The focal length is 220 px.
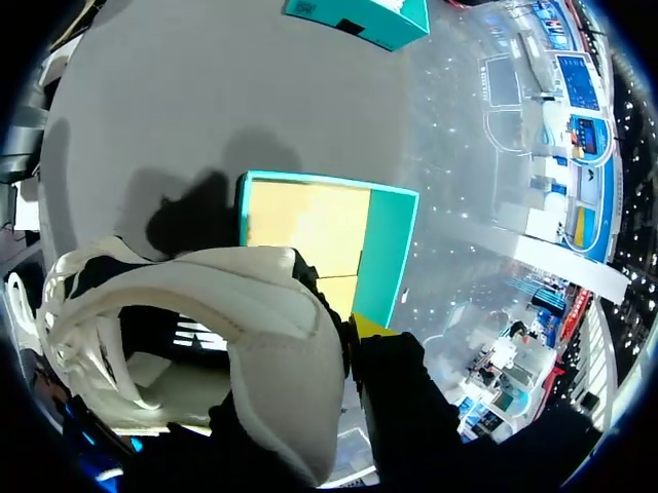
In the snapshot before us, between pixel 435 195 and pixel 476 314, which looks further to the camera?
pixel 476 314

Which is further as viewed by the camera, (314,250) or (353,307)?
(353,307)

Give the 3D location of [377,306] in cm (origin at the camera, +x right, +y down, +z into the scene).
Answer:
(9.9, 15.8, 46.9)

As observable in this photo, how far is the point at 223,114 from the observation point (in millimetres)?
320

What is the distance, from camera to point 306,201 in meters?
0.433

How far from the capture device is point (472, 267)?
32.57 inches

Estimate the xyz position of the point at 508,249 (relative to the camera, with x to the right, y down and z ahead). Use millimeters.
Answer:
(1075, 76, 1027)

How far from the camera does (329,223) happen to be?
18.41 inches

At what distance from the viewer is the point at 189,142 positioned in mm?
307

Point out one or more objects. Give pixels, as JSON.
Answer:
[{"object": "white shoe", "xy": [258, 299]}]

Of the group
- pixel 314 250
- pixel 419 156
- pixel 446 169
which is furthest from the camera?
pixel 446 169

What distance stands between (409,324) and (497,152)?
83.8cm

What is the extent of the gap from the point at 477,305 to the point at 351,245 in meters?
0.984

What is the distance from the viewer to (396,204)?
0.423 m

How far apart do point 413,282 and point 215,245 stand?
57.6 cm

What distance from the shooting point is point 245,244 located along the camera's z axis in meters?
0.271

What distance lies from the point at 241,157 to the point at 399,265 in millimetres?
367

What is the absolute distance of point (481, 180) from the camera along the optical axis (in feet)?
2.307
